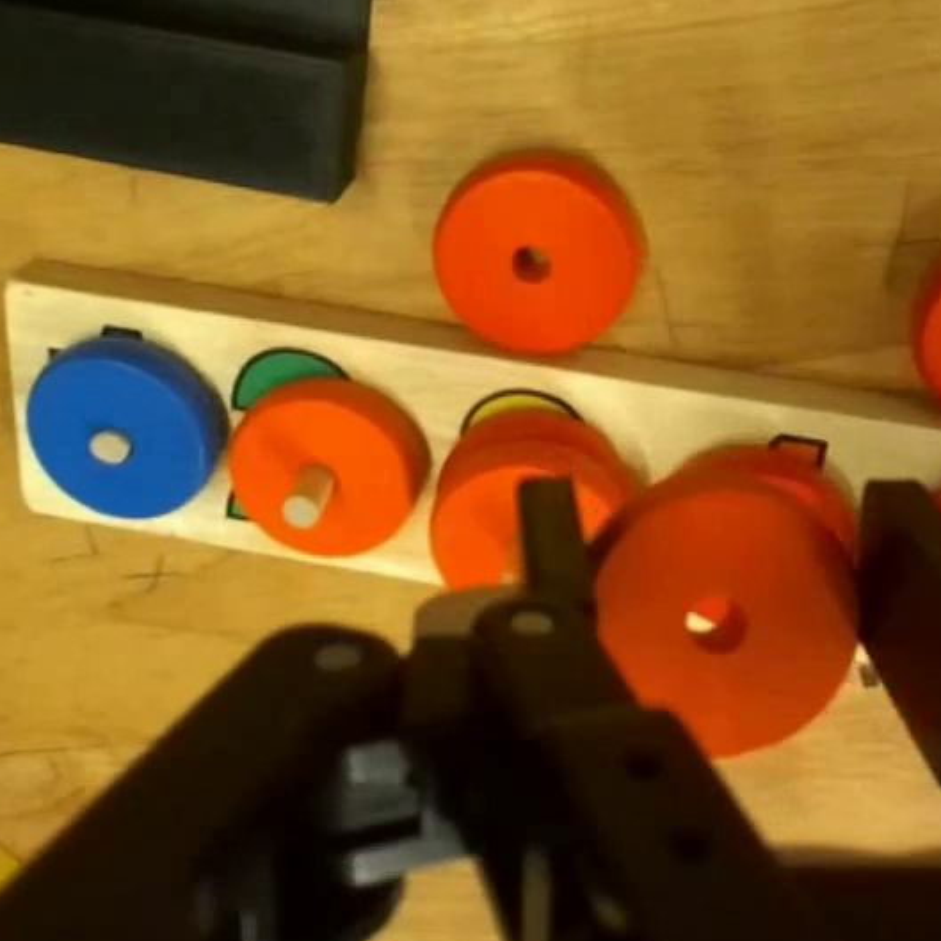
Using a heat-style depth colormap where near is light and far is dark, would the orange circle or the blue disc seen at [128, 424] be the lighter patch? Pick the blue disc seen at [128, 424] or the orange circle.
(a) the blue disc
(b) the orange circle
(b) the orange circle
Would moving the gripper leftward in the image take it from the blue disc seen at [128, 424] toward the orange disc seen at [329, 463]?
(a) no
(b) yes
(a) no
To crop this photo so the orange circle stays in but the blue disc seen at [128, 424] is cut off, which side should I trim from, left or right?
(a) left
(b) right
(a) left
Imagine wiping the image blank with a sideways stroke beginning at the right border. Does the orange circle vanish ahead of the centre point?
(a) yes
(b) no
(a) yes
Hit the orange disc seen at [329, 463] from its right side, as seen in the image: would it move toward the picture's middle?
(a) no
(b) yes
(a) no
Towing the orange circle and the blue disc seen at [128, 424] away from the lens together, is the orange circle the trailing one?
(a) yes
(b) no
(a) yes
